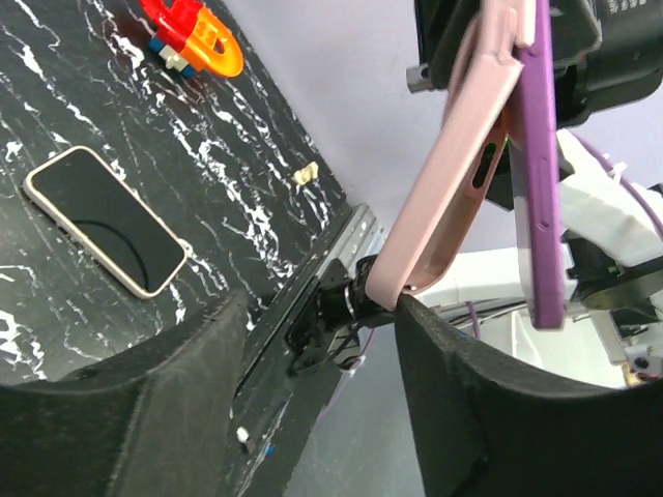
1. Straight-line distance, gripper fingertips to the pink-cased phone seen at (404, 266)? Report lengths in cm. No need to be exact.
Around 4 cm, I'd say.
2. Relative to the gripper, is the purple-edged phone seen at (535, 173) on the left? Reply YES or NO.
NO.
